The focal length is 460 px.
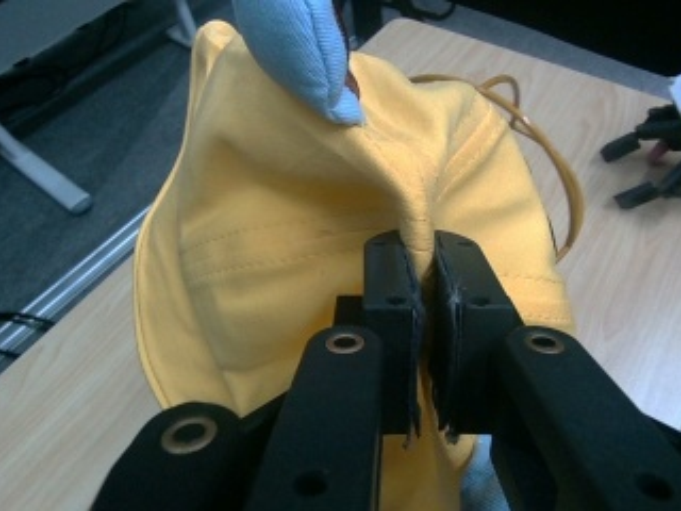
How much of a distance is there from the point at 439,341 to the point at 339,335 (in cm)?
2.4

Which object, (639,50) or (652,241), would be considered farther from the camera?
(639,50)

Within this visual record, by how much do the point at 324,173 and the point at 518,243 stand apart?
6.6 cm

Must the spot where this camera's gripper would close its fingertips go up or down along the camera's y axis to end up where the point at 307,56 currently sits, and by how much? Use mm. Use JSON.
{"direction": "up", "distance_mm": 35}

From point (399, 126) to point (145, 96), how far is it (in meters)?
1.882

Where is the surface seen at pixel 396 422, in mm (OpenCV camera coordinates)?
(10, 30, 82)

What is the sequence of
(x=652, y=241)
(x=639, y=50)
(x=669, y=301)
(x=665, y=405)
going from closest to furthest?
1. (x=665, y=405)
2. (x=669, y=301)
3. (x=652, y=241)
4. (x=639, y=50)

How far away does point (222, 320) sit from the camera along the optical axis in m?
0.146

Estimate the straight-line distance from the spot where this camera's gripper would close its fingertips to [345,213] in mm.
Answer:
28

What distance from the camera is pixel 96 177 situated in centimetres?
154.6

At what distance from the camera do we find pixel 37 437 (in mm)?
437

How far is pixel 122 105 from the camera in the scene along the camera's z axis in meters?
1.750

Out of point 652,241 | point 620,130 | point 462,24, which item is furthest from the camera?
point 462,24

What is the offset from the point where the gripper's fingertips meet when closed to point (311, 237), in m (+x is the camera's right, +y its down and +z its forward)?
(-0.021, -0.001, 0.028)

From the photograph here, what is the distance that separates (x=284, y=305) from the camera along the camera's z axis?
13.8cm

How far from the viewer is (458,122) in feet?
0.458

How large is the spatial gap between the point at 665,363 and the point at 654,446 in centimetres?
44.4

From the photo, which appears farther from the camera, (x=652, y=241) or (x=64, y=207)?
(x=64, y=207)

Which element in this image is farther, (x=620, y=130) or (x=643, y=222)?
(x=620, y=130)

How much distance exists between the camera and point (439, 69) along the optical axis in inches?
26.48

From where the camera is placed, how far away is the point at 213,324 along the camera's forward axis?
15.1 cm

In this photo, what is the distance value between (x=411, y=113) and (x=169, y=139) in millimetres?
1649

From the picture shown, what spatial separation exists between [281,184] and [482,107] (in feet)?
0.246

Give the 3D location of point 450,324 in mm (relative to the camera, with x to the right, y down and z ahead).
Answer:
(20, 12, 81)

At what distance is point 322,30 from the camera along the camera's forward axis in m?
0.090

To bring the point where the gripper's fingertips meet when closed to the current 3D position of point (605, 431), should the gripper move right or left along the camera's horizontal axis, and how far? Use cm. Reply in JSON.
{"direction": "right", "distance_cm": 1.9}

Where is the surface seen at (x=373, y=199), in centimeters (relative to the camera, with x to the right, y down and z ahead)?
(0.9, -1.5, 12.3)
